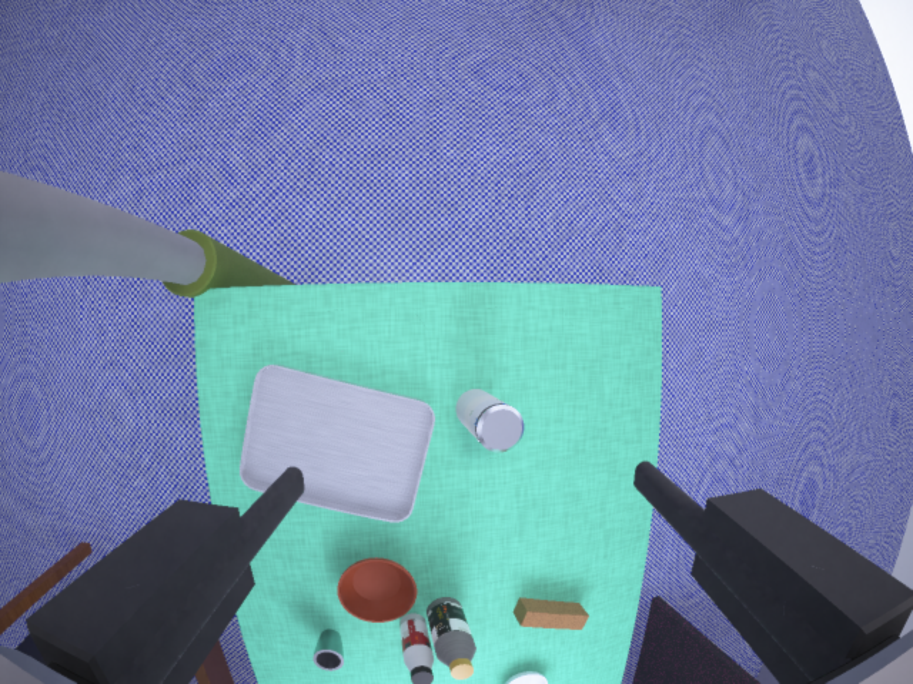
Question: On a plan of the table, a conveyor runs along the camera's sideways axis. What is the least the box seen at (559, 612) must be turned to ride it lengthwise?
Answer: 18°

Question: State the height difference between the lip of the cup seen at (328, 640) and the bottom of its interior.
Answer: 0.05 meters

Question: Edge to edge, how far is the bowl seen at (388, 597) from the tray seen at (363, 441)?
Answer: 0.05 meters

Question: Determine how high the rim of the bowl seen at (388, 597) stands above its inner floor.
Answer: 0.03 meters

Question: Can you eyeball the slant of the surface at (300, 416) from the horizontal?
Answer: 0°

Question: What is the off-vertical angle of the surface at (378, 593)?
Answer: 89°

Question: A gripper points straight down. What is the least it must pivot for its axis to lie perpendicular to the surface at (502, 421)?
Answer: 0°

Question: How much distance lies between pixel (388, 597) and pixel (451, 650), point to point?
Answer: 0.14 meters

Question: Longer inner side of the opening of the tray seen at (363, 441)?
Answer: 0.23 meters

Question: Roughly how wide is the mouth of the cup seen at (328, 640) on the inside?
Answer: 0.04 meters

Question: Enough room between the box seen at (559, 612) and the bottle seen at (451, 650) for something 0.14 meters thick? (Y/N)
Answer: N

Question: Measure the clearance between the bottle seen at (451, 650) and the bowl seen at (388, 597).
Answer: 0.04 meters

